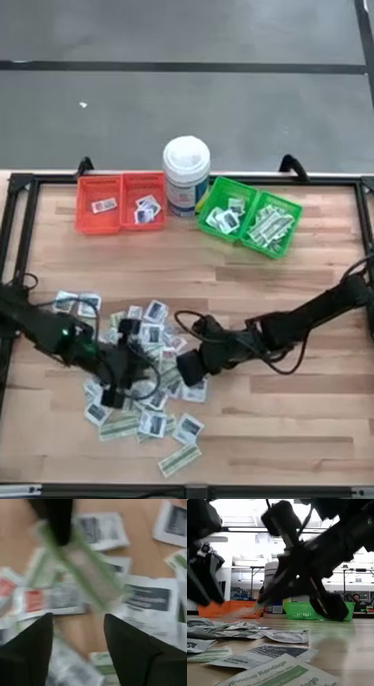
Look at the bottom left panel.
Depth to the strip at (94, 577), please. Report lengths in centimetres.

Roughly 15.7 centimetres.

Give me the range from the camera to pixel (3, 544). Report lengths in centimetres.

The depth is 17.3 centimetres.

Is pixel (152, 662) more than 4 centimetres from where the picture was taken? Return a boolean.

true

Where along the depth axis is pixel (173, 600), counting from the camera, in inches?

It's roughly 6.0 inches from the lens.

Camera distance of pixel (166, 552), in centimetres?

17.5 centimetres or so.

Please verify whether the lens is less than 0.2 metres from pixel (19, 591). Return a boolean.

true

